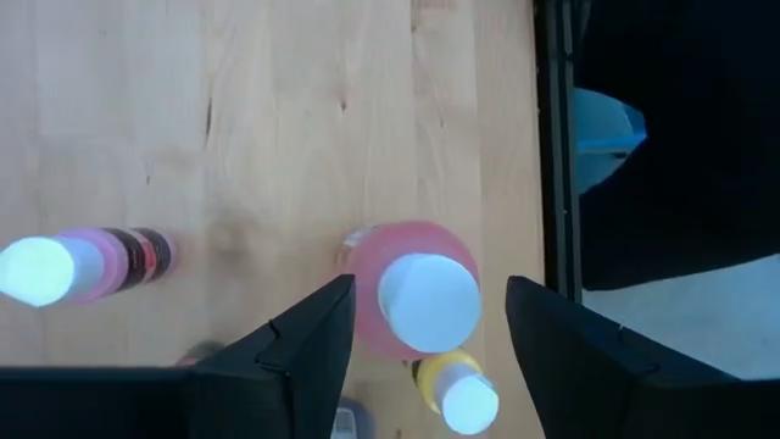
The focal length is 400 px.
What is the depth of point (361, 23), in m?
0.274
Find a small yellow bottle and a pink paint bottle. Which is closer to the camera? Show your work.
Small yellow bottle: at (458, 392), depth: about 17.8 cm
Pink paint bottle: at (71, 267), depth: about 15.2 cm
Compare the depths: 15.2 < 17.8
Closer: pink paint bottle
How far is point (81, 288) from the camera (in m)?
0.158
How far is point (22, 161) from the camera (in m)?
0.237
